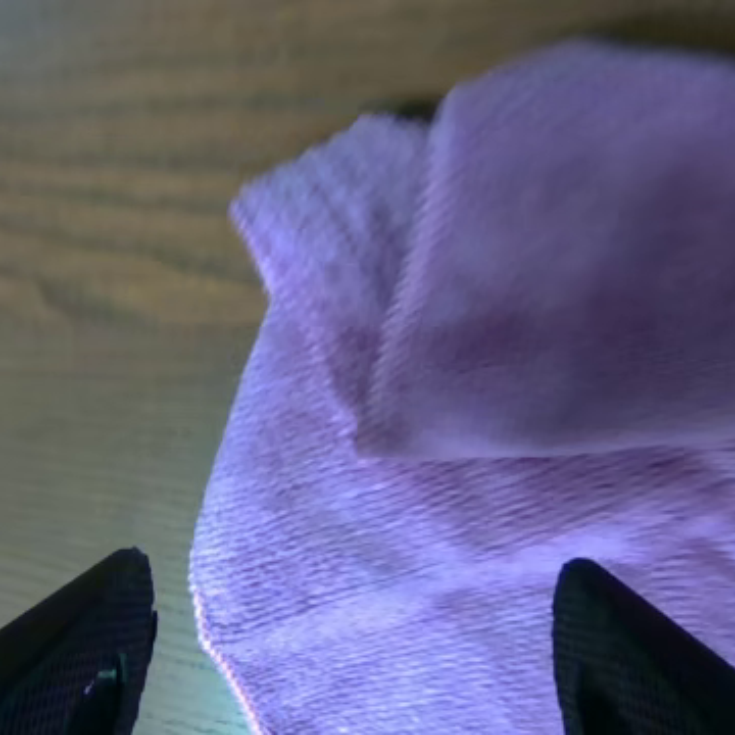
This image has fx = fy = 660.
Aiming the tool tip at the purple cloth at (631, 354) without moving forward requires 0.056 meters to the right and 0.018 meters up.
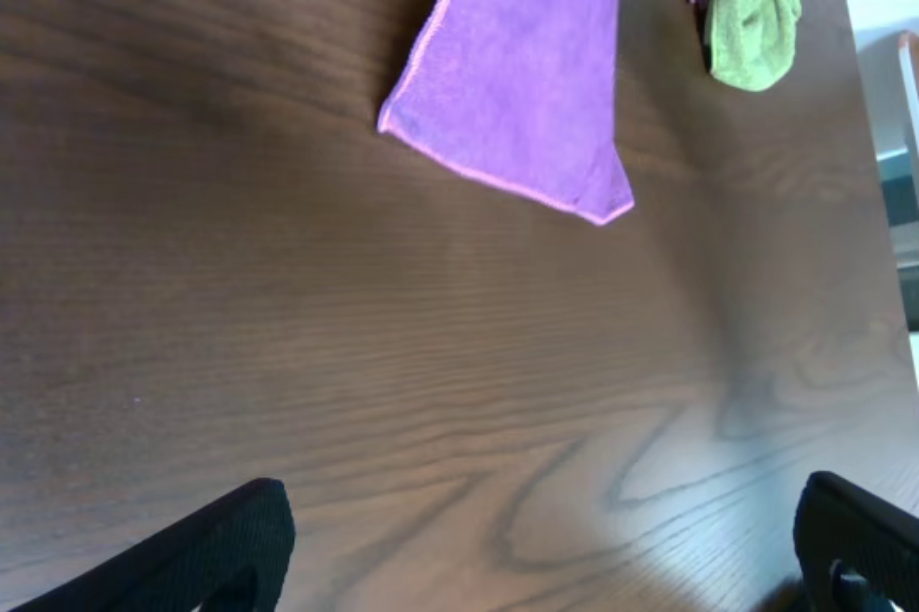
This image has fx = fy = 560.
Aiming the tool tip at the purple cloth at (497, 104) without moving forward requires 0.022 meters to the left and 0.035 meters up.
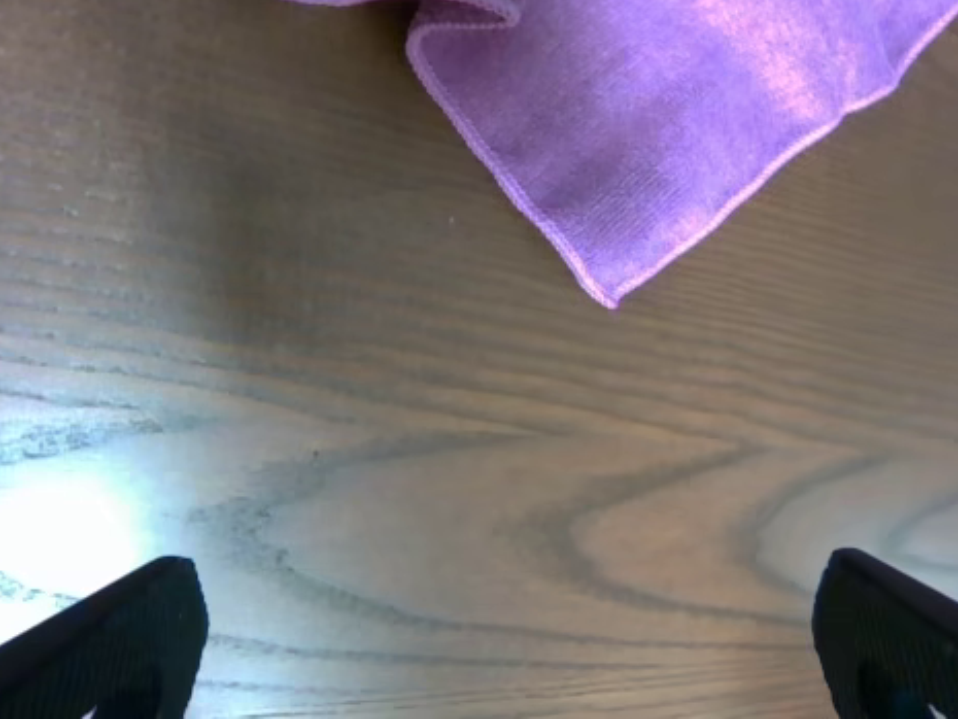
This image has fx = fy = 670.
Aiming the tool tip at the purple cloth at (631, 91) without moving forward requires 0.050 meters to the right and 0.049 meters up.
